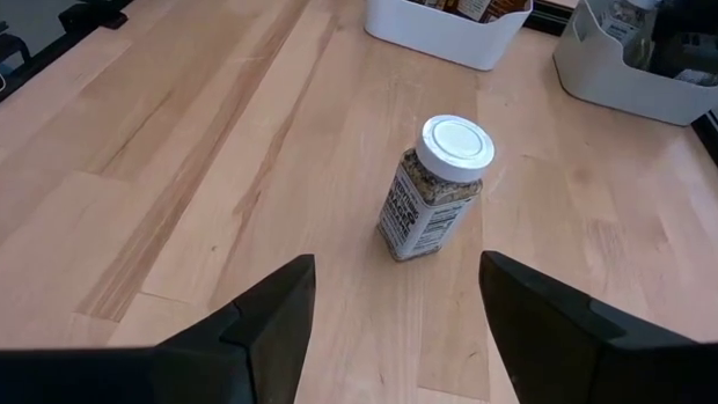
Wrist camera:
Looking at this photo, would you say the spot at x=705, y=203 is nearer to the camera than the spot at x=134, y=322? No
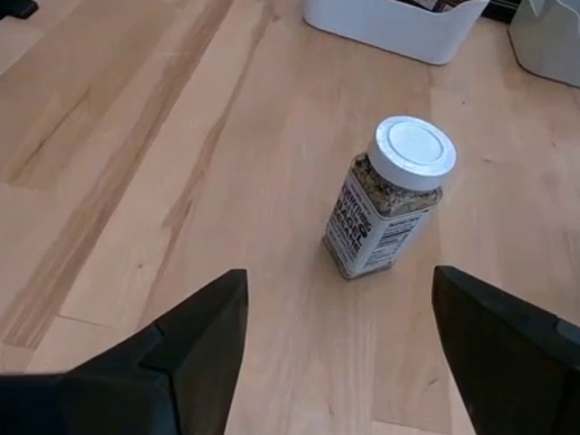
Looking at this photo, would you say the spot at x=116, y=164 is nearer to the camera than the spot at x=536, y=117? Yes
